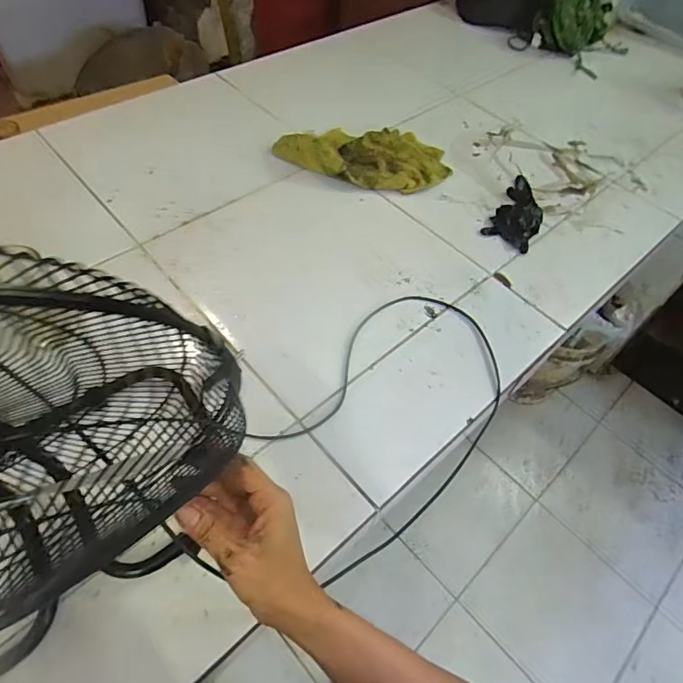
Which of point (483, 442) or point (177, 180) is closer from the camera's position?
point (177, 180)

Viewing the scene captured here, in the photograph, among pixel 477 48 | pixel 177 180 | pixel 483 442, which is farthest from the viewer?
pixel 483 442

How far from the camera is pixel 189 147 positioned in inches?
36.68

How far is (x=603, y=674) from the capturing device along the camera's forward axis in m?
1.276

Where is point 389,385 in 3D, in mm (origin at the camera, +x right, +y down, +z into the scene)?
(64, 59, 630)

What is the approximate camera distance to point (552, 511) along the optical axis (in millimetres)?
1512

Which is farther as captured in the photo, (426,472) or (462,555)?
(462,555)

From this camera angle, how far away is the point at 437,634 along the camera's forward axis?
131.8cm

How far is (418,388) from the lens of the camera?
0.634 m

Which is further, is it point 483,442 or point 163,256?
point 483,442

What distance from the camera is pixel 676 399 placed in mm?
1865

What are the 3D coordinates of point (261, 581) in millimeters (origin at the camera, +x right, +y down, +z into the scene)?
(-58, 175, 341)

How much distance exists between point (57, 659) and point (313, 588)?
27.6 centimetres

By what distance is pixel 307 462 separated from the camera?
1.844 feet

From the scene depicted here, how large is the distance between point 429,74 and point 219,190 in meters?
0.683

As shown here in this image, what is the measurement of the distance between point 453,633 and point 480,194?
3.870 ft

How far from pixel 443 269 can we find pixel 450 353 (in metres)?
0.169

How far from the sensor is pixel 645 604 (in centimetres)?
140.1

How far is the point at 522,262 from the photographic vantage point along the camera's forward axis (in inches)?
31.04

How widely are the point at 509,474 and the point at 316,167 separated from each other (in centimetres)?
122.4

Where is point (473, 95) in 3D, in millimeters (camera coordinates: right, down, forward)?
(320, -598, 1137)

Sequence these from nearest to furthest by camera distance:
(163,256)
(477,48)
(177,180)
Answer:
(163,256) < (177,180) < (477,48)

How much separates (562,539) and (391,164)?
4.157 ft
